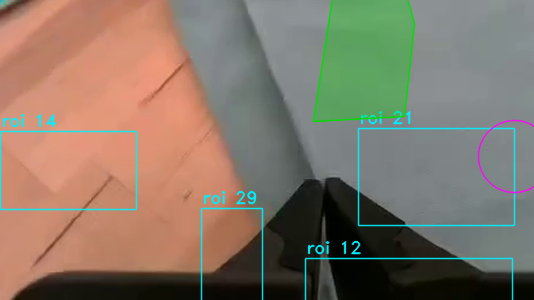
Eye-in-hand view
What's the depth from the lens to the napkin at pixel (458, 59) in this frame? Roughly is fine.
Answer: About 0.14 meters from the camera.
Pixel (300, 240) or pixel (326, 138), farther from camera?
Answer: Pixel (326, 138), it's more distant.
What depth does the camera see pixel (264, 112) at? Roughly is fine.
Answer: Depth: 0.13 meters.
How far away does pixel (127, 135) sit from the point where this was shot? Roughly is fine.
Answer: 0.13 meters, roughly.
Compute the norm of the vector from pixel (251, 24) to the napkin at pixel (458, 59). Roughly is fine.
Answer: I'd say 0.08 meters.
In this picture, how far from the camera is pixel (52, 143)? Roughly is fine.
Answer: It's roughly 0.12 meters from the lens.
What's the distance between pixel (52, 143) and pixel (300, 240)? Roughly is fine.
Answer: Roughly 0.10 meters in a straight line.
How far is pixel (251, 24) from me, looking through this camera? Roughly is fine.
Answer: The depth is 0.13 meters.
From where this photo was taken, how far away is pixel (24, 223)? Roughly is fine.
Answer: The camera is 0.12 meters from pixel (24, 223).
